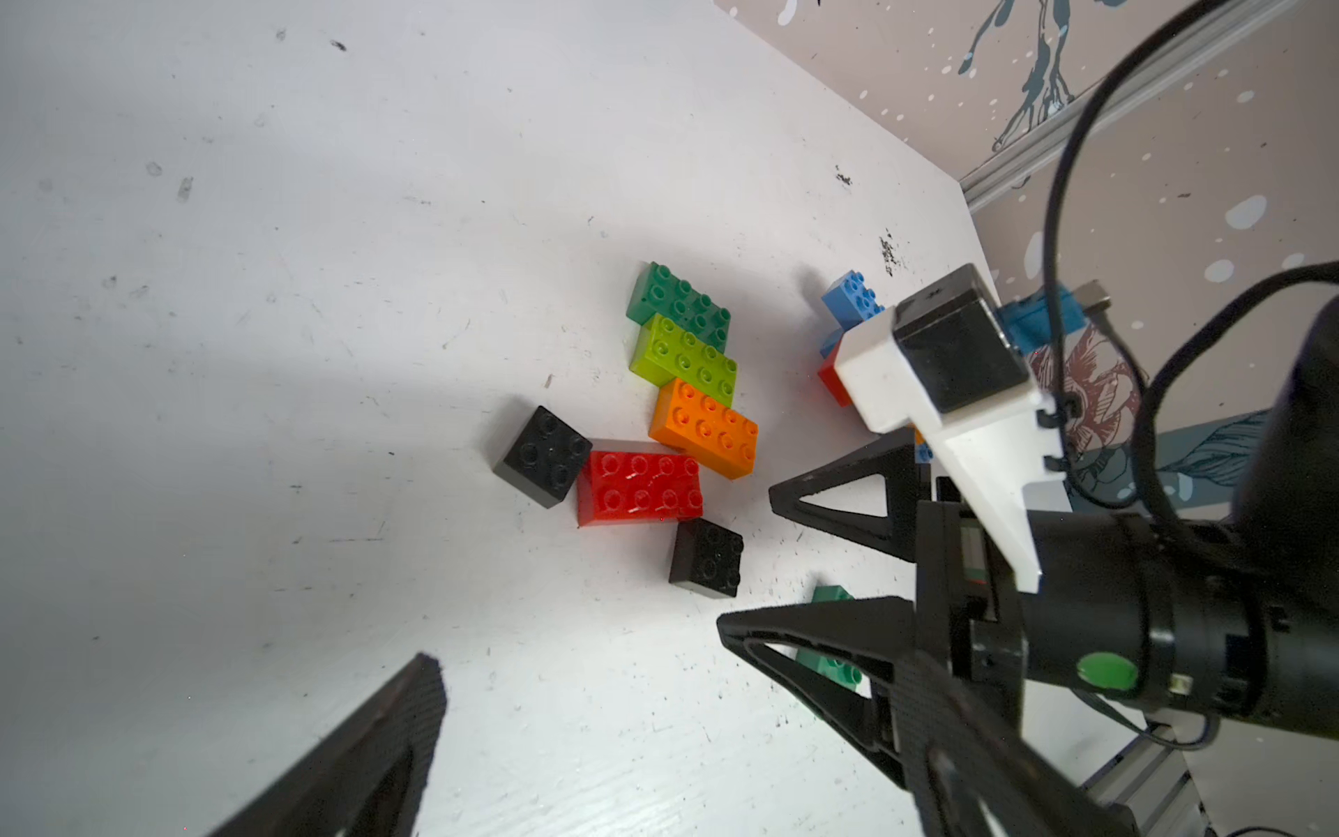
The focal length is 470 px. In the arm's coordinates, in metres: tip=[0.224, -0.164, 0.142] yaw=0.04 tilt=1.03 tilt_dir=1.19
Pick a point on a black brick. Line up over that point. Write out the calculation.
Black brick: pixel (542, 455)
Going straight down, the gripper lands at: (490, 657)
Offset right in the image ≈ 0.005 m
Offset up in the image ≈ 0.077 m
Image right, in the arm's axes = (cos(yaw), sin(yaw)) = (cos(0.04), sin(0.04)) = (0.999, 0.040)
Image up, in the arm's axes = (-sin(yaw), cos(yaw)) = (-0.040, 0.999)
Move = offset right * image right + offset up * image up = 0.005 * (0.999, 0.040) + 0.077 * (-0.040, 0.999) = (0.002, 0.077) m
Target = tip + move = (0.224, -0.164) + (0.002, 0.077) = (0.226, -0.087) m
Length of the move = sqrt(0.002^2 + 0.077^2) = 0.077 m
Lined up already (within 0.02 m)? 0.077 >= 0.02, so no
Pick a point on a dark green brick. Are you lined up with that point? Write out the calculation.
Dark green brick: pixel (678, 301)
Going straight down, the gripper lands at: (490, 657)
Offset right in the image ≈ 0.076 m
Offset up in the image ≈ 0.179 m
Image right, in the arm's axes = (cos(yaw), sin(yaw)) = (cos(0.04), sin(0.04)) = (0.999, 0.040)
Image up, in the arm's axes = (-sin(yaw), cos(yaw)) = (-0.040, 0.999)
Move = offset right * image right + offset up * image up = 0.076 * (0.999, 0.040) + 0.179 * (-0.040, 0.999) = (0.069, 0.182) m
Target = tip + move = (0.224, -0.164) + (0.069, 0.182) = (0.293, 0.018) m
Length of the move = sqrt(0.069^2 + 0.182^2) = 0.195 m
Lined up (within 0.02 m)? 0.195 >= 0.02, so no
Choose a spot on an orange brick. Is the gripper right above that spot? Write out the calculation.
Orange brick: pixel (706, 427)
Going straight down, the gripper lands at: (490, 657)
Offset right in the image ≈ 0.096 m
Offset up in the image ≈ 0.108 m
Image right, in the arm's axes = (cos(yaw), sin(yaw)) = (cos(0.04), sin(0.04)) = (0.999, 0.040)
Image up, in the arm's axes = (-sin(yaw), cos(yaw)) = (-0.040, 0.999)
Move = offset right * image right + offset up * image up = 0.096 * (0.999, 0.040) + 0.108 * (-0.040, 0.999) = (0.092, 0.112) m
Target = tip + move = (0.224, -0.164) + (0.092, 0.112) = (0.316, -0.052) m
Length of the move = sqrt(0.092^2 + 0.112^2) = 0.145 m
Lined up (within 0.02 m)? 0.145 >= 0.02, so no
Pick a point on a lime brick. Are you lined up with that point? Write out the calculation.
Lime brick: pixel (685, 357)
Going straight down, the gripper lands at: (490, 657)
Offset right in the image ≈ 0.082 m
Offset up in the image ≈ 0.145 m
Image right, in the arm's axes = (cos(yaw), sin(yaw)) = (cos(0.04), sin(0.04)) = (0.999, 0.040)
Image up, in the arm's axes = (-sin(yaw), cos(yaw)) = (-0.040, 0.999)
Move = offset right * image right + offset up * image up = 0.082 * (0.999, 0.040) + 0.145 * (-0.040, 0.999) = (0.076, 0.148) m
Target = tip + move = (0.224, -0.164) + (0.076, 0.148) = (0.300, -0.016) m
Length of the move = sqrt(0.076^2 + 0.148^2) = 0.166 m
Lined up (within 0.02 m)? 0.166 >= 0.02, so no
